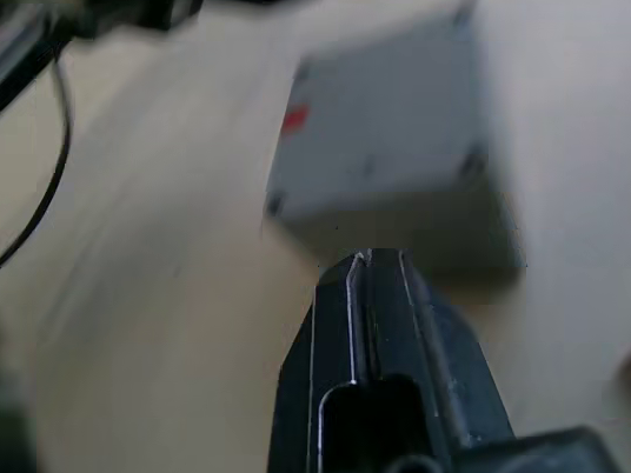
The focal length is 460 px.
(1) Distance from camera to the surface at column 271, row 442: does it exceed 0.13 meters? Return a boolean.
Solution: False
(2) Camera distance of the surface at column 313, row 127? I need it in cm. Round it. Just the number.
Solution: 16
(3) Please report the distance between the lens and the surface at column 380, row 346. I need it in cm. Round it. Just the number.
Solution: 7
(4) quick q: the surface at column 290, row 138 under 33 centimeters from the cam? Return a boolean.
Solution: True
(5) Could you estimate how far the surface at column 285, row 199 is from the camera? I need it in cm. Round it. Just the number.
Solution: 14
